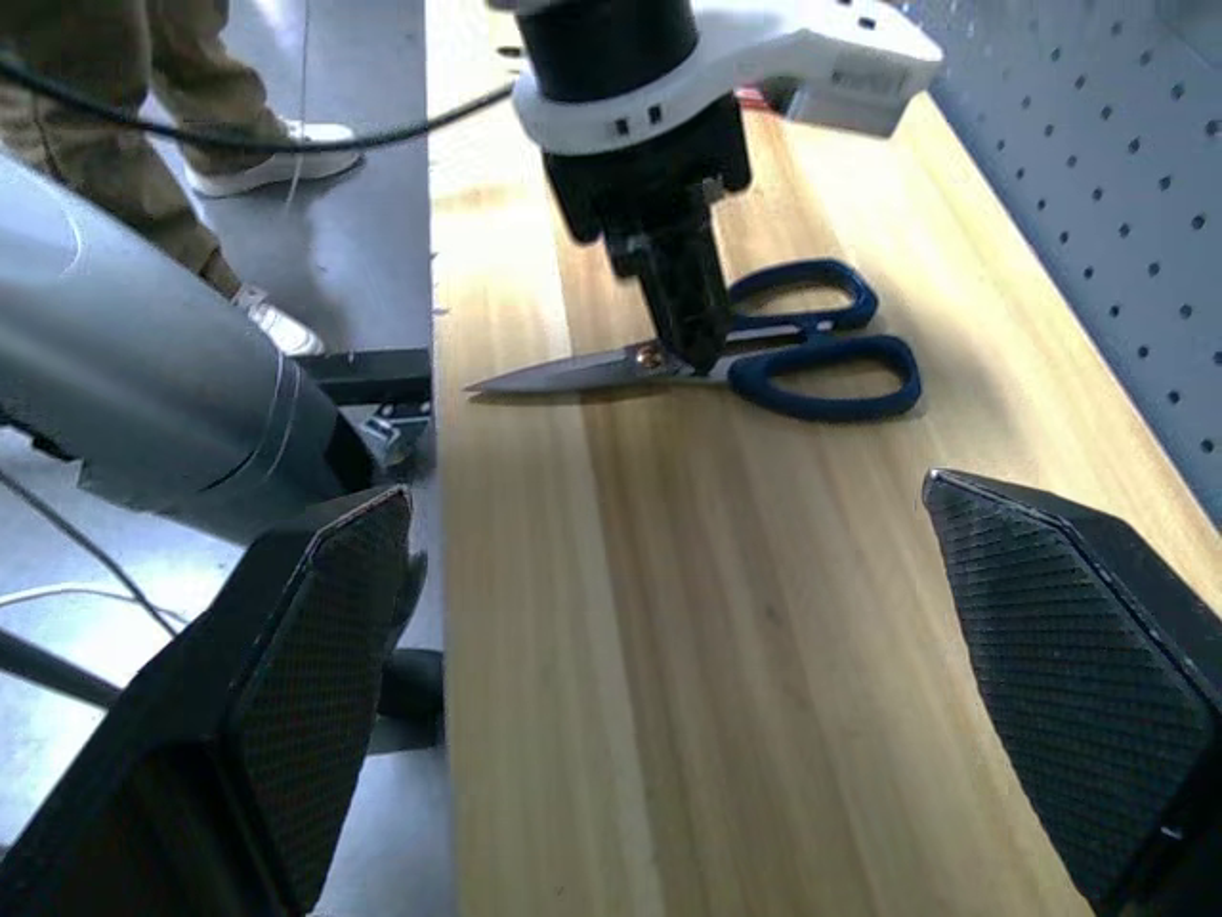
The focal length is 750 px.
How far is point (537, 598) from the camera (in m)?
0.249
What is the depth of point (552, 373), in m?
0.292
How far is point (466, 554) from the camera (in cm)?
25.6
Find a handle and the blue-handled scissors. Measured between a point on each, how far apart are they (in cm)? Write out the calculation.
Handle: pixel (753, 377), depth ≈ 30.0 cm
Blue-handled scissors: pixel (638, 363), depth ≈ 29.7 cm
Difference in the image plane ≈ 4.6 cm
Depth difference = 30.0 − 29.7 = 0.3 cm
Total distance = √(difference in the image plane² + depth difference²) = √(4.6² + 0.3²) = 4.6 cm
